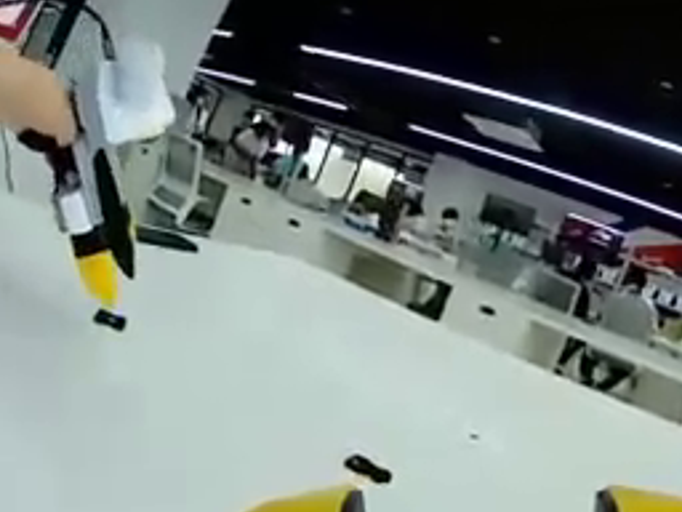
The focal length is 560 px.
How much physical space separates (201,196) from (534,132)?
7.763 ft

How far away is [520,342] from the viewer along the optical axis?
2.240 meters

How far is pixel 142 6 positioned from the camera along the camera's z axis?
391.1cm

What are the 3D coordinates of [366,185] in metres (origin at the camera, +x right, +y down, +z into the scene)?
(0.181, -0.520, 4.147)

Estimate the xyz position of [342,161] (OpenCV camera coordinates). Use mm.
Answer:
(-1, -711, 4232)

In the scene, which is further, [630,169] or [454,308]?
[630,169]

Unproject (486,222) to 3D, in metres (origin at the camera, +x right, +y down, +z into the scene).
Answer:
(1.050, -0.244, 3.989)

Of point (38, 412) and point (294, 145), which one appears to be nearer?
point (38, 412)

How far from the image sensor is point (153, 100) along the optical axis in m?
0.389

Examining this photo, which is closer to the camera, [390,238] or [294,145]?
[390,238]

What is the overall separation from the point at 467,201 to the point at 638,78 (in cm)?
152.8

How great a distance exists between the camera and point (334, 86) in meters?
4.327

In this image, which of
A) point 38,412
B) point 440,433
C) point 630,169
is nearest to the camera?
point 38,412

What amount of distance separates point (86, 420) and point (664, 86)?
3723 mm

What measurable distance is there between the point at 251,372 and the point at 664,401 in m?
3.803

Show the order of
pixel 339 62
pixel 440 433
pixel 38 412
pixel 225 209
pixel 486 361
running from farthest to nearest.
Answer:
pixel 339 62 → pixel 225 209 → pixel 486 361 → pixel 440 433 → pixel 38 412

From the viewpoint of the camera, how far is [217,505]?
0.875 feet

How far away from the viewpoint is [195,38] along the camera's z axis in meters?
4.298

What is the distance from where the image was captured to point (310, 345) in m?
0.628

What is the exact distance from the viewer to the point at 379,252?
9.254 ft

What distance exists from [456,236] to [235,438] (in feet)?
12.512

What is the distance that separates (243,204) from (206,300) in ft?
8.093

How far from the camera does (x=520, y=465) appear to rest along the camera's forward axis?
1.502 feet
